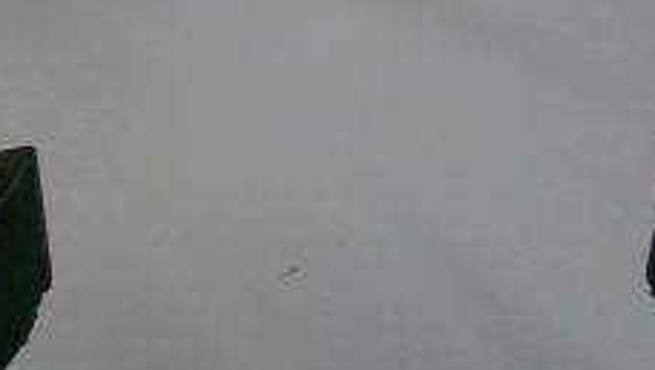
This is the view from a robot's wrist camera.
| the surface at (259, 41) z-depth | 26.5cm |
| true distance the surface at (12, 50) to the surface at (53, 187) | 8.5cm |
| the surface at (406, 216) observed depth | 20.7cm |
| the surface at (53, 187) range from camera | 20.3cm |
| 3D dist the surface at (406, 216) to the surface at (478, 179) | 3.2cm |
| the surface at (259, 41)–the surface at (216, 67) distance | 2.5cm |
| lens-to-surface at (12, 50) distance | 25.0cm |
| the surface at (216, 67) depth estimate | 25.2cm |
